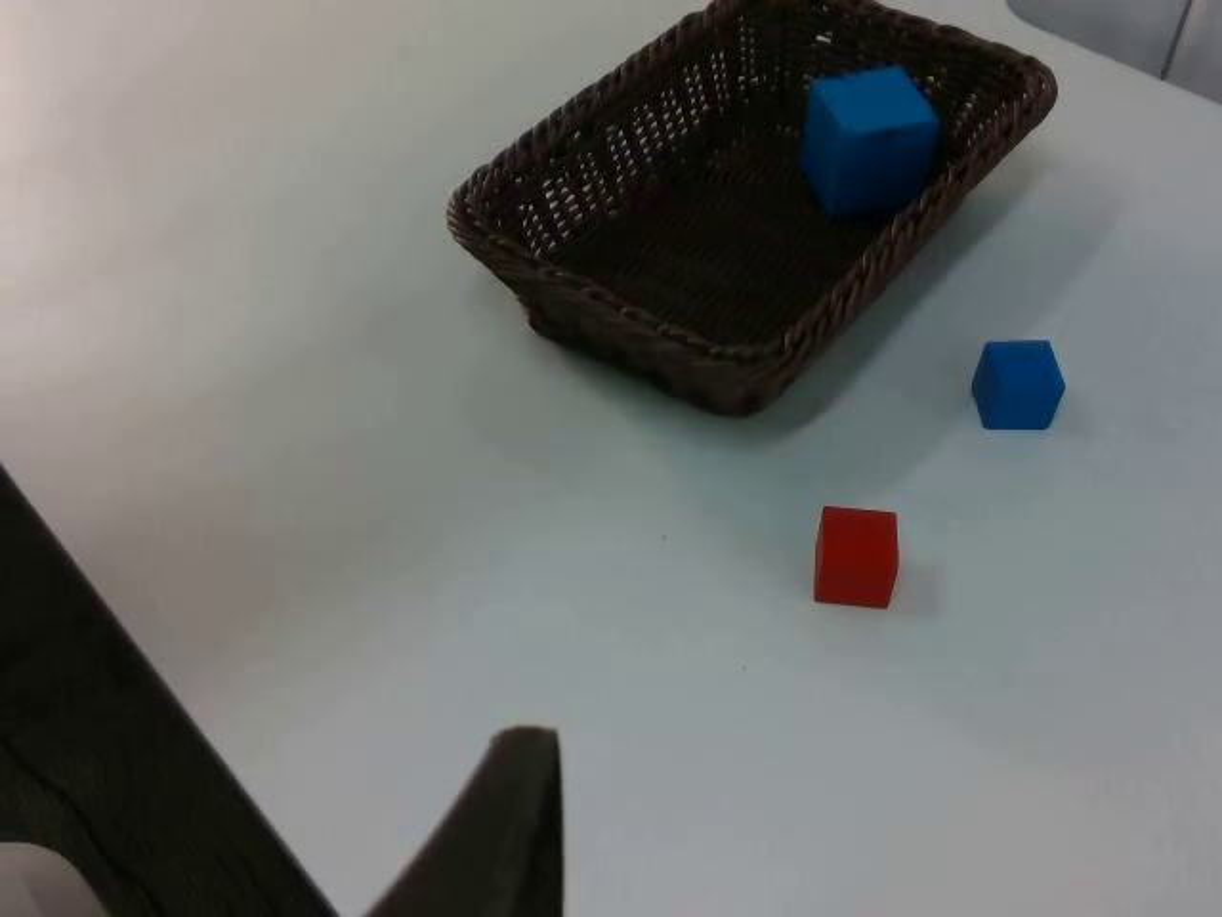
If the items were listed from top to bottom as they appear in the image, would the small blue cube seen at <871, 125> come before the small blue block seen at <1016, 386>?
Yes
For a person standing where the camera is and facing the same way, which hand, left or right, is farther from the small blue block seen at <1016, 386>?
Left
